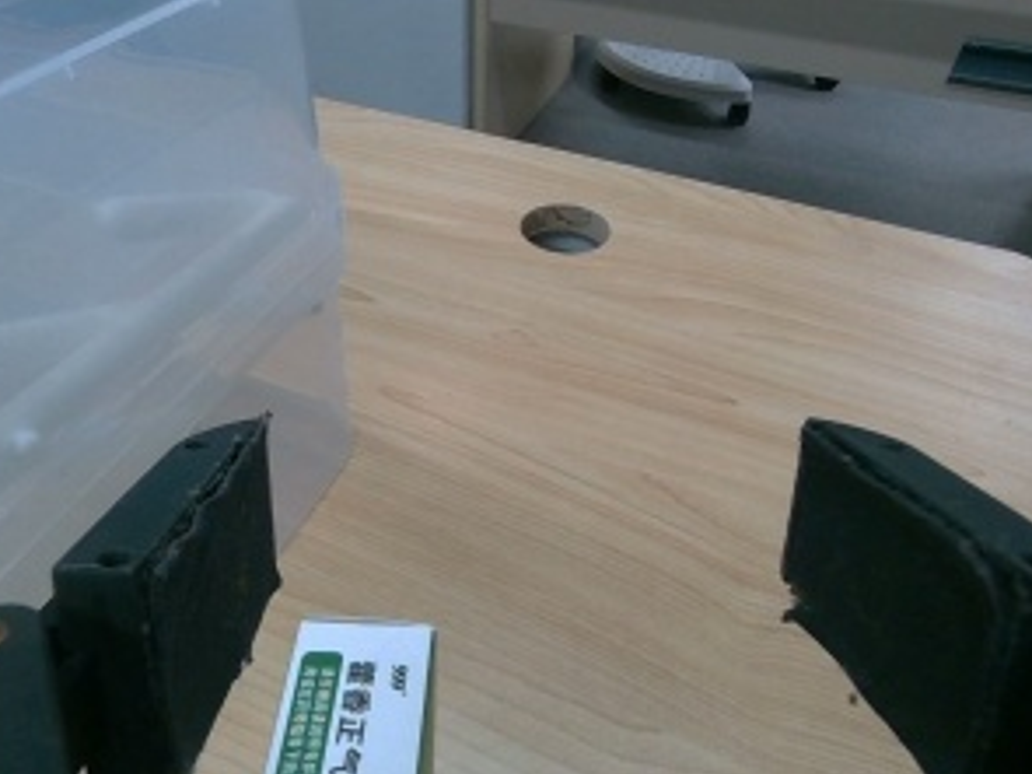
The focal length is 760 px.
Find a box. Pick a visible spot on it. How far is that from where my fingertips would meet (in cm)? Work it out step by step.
Where the fingertips would meet: at (523, 474), depth ≈ 11.2 cm
Box: at (348, 772), depth ≈ 13.1 cm
Ahead = object depth - fingertip depth = 13.1 - 11.2 = 1.9 cm
Right of the fingertips ≈ -2.9 cm
Down from the fingertips ≈ 5.3 cm
Distance = sqrt(ahead^2 + right^2 + down^2) = sqrt(1.9^2 + (-2.9)^2 + 5.3^2) = 6.3 cm
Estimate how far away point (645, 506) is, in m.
0.29
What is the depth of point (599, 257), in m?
0.40
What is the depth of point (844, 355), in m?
0.35
